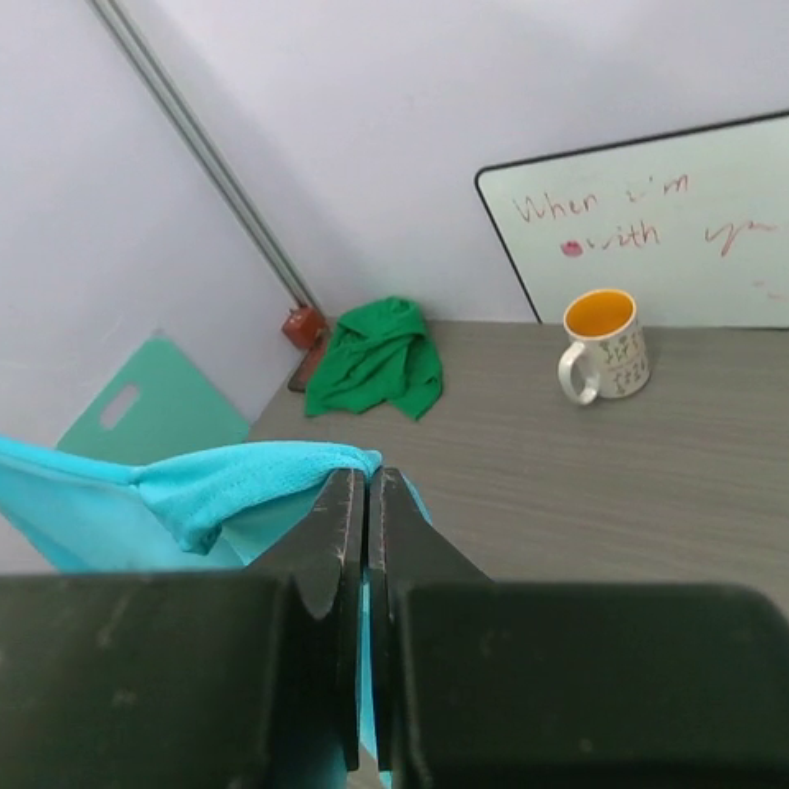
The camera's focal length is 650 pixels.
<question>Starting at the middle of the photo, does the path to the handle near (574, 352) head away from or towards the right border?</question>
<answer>Towards</answer>
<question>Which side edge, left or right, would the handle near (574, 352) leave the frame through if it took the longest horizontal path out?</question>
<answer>Left</answer>
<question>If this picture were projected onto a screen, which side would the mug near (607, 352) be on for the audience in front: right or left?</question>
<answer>Right</answer>
